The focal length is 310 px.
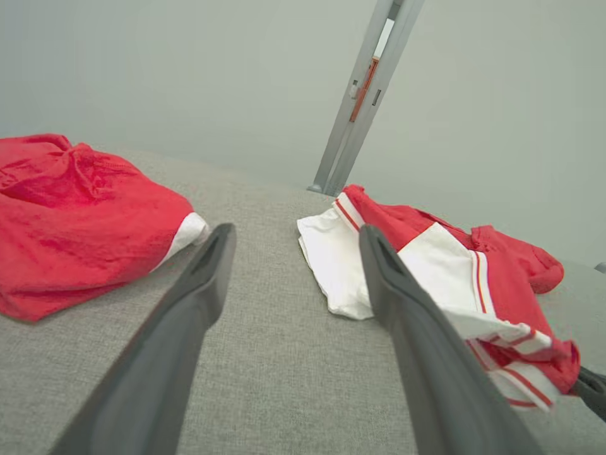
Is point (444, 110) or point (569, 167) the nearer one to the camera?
point (444, 110)

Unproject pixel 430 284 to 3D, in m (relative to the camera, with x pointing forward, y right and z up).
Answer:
(0.285, 0.115, -0.051)

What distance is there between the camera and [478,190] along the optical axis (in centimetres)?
81.1

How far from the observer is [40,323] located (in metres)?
0.181

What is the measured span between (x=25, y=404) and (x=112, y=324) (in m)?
0.058

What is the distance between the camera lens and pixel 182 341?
0.065 meters

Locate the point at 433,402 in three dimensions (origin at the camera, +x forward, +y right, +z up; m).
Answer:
(0.059, 0.024, -0.033)

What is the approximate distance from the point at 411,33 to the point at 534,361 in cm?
62.4

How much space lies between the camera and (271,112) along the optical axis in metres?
0.682

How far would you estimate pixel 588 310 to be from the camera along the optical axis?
409 millimetres

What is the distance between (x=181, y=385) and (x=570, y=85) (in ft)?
3.071

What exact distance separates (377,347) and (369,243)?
0.177m

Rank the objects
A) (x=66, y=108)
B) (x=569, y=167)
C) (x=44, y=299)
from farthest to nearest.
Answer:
(x=569, y=167) → (x=66, y=108) → (x=44, y=299)

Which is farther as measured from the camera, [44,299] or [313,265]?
[313,265]

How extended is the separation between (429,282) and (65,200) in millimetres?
317

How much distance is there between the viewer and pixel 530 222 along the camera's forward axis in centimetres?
87.8

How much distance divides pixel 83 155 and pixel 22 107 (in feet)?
2.044

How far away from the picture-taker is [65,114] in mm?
650

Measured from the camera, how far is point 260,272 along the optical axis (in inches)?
10.70

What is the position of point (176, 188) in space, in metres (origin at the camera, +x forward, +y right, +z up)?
(0.345, -0.145, 0.045)

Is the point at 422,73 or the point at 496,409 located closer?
the point at 496,409

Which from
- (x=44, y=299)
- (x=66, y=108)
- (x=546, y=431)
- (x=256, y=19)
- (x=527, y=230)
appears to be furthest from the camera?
(x=527, y=230)

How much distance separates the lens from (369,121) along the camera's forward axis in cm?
69.7
